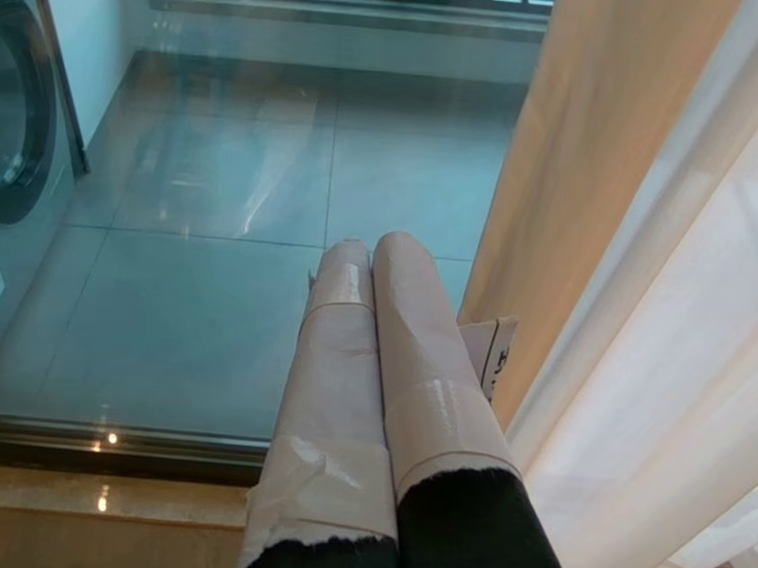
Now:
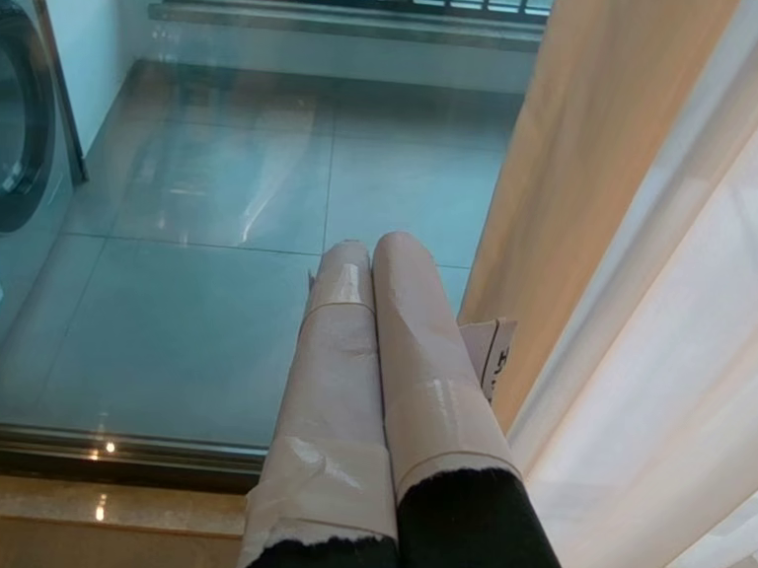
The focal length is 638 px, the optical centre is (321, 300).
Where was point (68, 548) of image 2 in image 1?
[71, 539]
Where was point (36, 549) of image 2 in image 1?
[38, 540]
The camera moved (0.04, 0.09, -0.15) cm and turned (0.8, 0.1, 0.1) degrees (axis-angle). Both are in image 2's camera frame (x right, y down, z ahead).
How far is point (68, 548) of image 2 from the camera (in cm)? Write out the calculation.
In image 1: (71, 539)
Lens distortion: small
Corrected for the turn = (71, 539) rotated by (-0.8, -0.1, -0.1) degrees = (69, 550)
Parallax in y = 550 - 548 = 2 px, too small to triangulate
Depth by eye: about 108.3 cm
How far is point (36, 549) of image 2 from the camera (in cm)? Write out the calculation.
In image 1: (38, 540)
Lens distortion: small
Corrected for the turn = (38, 540) rotated by (-0.8, -0.1, -0.1) degrees = (36, 551)
Parallax in y = 551 - 549 = 2 px, too small to triangulate
Depth by eye: about 108.5 cm
